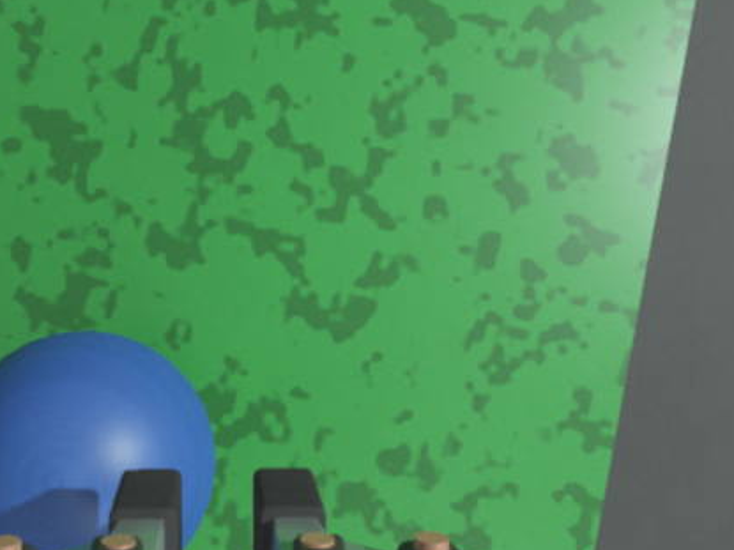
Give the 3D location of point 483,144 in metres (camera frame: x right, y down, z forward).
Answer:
(0.028, -0.032, 0.250)

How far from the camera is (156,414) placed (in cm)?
19.3

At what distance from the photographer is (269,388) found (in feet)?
0.794

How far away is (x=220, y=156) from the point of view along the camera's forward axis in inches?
9.56

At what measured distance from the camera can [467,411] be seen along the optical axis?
247 millimetres

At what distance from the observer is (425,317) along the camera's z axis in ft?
0.809

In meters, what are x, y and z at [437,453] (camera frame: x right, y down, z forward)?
(0.017, 0.043, 0.246)

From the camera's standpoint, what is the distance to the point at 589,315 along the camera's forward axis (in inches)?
9.88

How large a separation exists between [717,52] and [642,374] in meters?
0.081

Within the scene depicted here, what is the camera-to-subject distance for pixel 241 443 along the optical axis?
241 mm

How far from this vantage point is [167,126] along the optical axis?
0.242 meters

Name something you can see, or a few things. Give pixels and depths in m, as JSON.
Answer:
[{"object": "ball", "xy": [73, 439], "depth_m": 0.182}]

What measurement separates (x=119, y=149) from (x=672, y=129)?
0.444ft
